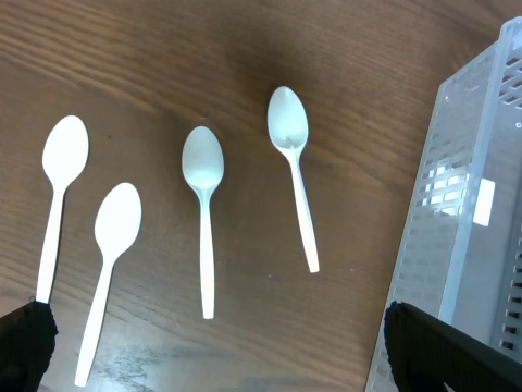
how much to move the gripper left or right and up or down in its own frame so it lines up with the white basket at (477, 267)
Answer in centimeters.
right by 25; down by 13
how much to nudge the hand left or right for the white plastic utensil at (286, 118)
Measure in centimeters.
right by 6
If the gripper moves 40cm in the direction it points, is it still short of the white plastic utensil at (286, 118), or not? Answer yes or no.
no
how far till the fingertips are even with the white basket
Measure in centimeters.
20
